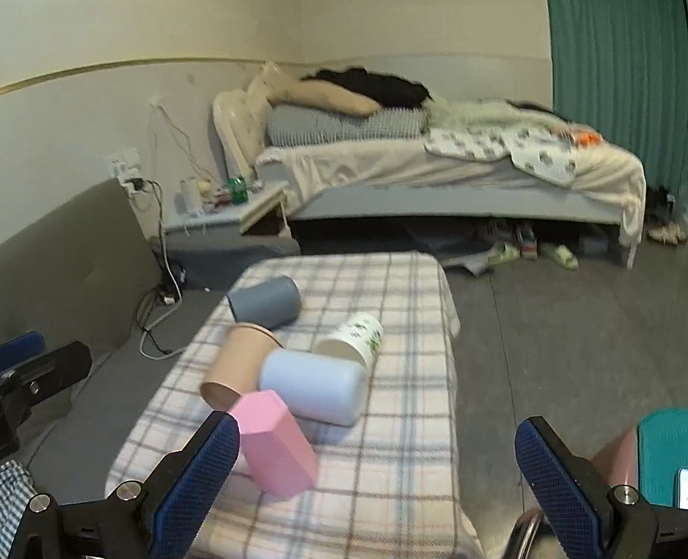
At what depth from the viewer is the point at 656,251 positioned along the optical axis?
1.63 meters

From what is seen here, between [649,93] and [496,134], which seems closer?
[496,134]

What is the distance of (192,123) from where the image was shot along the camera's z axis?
1498 mm

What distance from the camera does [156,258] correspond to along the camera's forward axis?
1143 millimetres

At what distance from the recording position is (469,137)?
1.63 m

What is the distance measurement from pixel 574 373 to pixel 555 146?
108.3cm

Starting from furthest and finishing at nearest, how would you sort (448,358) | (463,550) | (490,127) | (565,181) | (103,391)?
(490,127), (565,181), (103,391), (448,358), (463,550)

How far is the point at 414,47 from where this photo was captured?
2533mm

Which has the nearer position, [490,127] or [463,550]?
[463,550]

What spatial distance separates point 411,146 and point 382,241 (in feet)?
1.99

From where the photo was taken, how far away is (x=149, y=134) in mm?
1235

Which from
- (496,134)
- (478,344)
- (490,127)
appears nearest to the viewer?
(478,344)

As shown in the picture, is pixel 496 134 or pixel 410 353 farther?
pixel 496 134

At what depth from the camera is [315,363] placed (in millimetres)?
369

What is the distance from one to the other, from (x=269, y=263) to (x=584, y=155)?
1516 millimetres

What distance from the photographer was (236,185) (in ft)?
4.38

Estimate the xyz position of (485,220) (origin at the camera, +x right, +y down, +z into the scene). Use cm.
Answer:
(77.8, -33.8, 188.5)

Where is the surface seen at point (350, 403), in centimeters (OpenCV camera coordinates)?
(0.5, 12.1, 34.2)

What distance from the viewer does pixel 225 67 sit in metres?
1.69

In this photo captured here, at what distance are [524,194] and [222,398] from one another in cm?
157.2

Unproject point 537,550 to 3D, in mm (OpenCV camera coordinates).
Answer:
(401, 569, 521)

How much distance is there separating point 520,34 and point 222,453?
335.3cm

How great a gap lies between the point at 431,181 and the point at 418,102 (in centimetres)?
58.9
